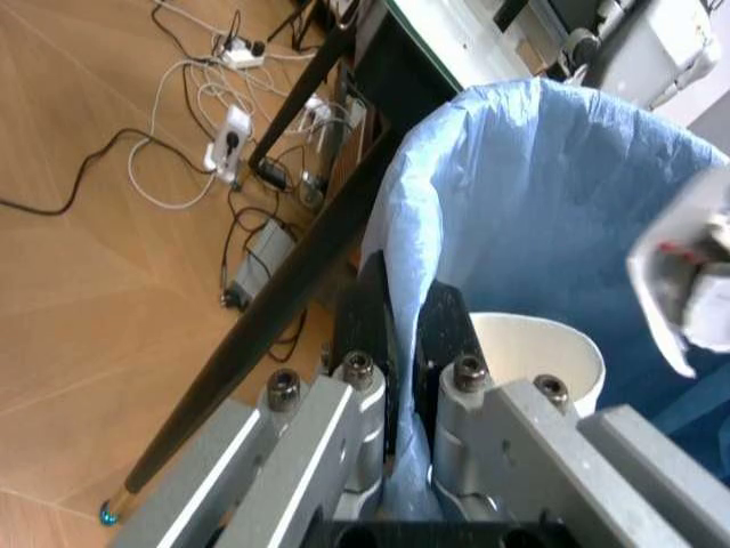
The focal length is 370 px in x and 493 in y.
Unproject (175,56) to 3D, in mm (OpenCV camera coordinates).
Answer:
(-685, -598, 1300)

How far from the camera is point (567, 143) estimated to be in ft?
0.576

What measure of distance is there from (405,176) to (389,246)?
0.018 m

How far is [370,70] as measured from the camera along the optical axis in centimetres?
25.4

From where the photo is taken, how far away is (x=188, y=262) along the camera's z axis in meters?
0.989

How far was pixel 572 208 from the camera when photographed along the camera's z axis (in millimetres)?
190

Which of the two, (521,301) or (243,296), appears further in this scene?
(243,296)

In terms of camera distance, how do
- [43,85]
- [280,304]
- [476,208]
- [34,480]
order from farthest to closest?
[43,85]
[34,480]
[280,304]
[476,208]

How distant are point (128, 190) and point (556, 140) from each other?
1075mm

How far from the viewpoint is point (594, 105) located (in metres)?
0.169

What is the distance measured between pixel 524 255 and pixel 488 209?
37mm

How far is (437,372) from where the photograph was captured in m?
0.093

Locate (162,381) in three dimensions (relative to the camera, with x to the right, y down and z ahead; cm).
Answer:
(-45.6, 17.5, 81.5)

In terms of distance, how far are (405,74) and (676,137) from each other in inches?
5.96

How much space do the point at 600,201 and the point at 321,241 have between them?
0.878 feet

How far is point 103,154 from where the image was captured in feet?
3.134

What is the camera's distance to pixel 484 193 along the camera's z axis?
17.6cm

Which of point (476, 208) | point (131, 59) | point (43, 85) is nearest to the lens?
point (476, 208)

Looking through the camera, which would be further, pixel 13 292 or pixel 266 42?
pixel 266 42

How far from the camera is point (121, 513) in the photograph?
2.113 feet

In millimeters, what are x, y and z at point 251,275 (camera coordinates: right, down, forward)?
(-328, -5, 1056)

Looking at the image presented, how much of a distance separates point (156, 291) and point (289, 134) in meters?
0.835

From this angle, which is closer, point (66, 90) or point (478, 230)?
point (478, 230)
